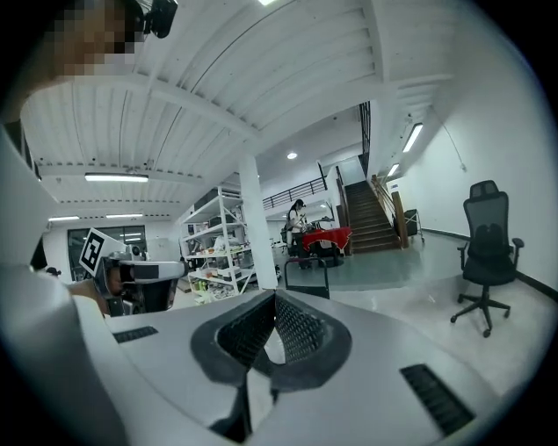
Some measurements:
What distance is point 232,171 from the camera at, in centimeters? 262.9 centimeters.
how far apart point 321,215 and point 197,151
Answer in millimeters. 7278 millimeters.
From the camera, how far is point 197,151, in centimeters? 203.2 centimeters.
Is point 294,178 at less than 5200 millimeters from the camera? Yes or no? No.
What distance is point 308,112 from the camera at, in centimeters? 154.5 centimeters.
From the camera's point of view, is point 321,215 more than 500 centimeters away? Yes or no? Yes.
